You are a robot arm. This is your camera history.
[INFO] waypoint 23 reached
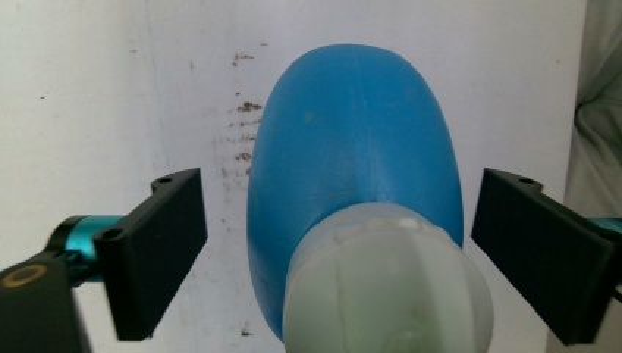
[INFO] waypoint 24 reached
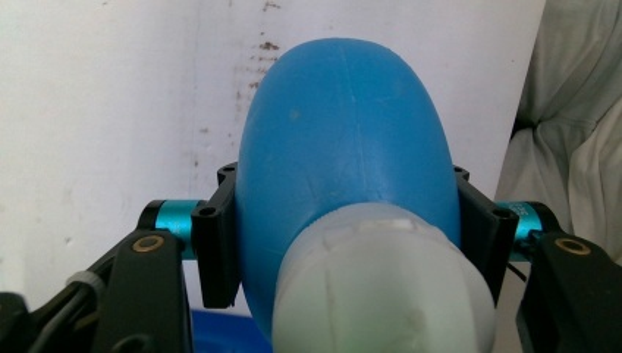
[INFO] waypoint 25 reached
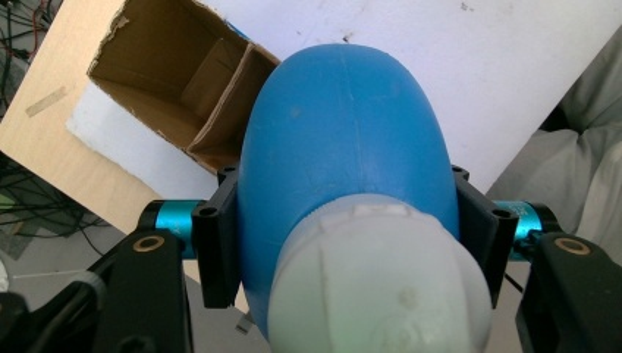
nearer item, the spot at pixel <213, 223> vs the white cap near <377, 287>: the white cap near <377, 287>
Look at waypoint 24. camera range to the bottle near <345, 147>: 8 centimeters
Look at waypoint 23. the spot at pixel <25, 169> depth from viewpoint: 23 centimeters
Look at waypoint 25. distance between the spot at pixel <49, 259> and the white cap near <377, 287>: 161 centimeters
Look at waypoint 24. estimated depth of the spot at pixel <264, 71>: 28 centimeters
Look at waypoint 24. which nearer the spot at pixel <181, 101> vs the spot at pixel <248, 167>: the spot at pixel <248, 167>
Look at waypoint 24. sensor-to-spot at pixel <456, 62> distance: 29 centimeters
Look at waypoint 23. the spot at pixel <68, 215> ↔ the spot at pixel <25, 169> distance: 4 centimeters
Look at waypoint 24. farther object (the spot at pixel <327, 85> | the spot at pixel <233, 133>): the spot at pixel <233, 133>
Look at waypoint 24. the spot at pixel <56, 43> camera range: 27 centimeters
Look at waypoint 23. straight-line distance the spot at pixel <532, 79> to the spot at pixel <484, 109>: 4 centimeters
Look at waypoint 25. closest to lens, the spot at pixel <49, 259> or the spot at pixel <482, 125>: the spot at pixel <482, 125>
